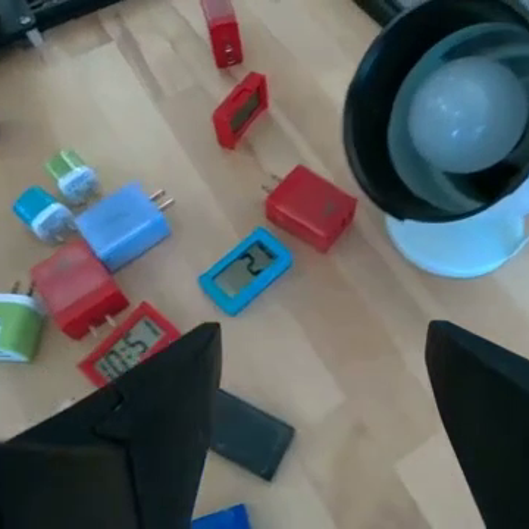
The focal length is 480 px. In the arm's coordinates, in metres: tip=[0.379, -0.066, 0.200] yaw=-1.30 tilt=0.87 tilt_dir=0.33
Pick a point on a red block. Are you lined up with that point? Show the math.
Red block: pixel (78, 291)
Where the gripper would land if it went straight down: (322, 462)
Offset right in the image ~ -0.166 m
Offset up in the image ~ 0.106 m
Image right, in the arm's axes = (cos(yaw), sin(yaw)) = (cos(-1.30), sin(-1.30)) = (0.267, -0.964)
Image up, in the arm's axes = (-sin(yaw), cos(yaw)) = (0.964, 0.267)
Move = offset right * image right + offset up * image up = -0.166 * (0.267, -0.964) + 0.106 * (0.964, 0.267) = (0.058, 0.188) m
Goal = tip + move = (0.379, -0.066) + (0.058, 0.188) = (0.437, 0.122) m
Length of the move = sqrt(0.058**2 + 0.188**2) = 0.197 m
Lined up (within 0.02 m)? 0.197 >= 0.02, so no
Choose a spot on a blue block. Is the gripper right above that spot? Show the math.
Blue block: pixel (125, 227)
Where the gripper would land if it went straight down: (322, 462)
Offset right in the image ~ -0.140 m
Offset up in the image ~ 0.159 m
Image right, in the arm's axes = (cos(yaw), sin(yaw)) = (cos(-1.30), sin(-1.30)) = (0.267, -0.964)
Image up, in the arm's axes = (-sin(yaw), cos(yaw)) = (0.964, 0.267)
Move = offset right * image right + offset up * image up = -0.140 * (0.267, -0.964) + 0.159 * (0.964, 0.267) = (0.116, 0.177) m
Goal = tip + move = (0.379, -0.066) + (0.116, 0.177) = (0.495, 0.111) m
Length of the move = sqrt(0.116**2 + 0.177**2) = 0.212 m
Lined up (within 0.02 m)? 0.212 >= 0.02, so no
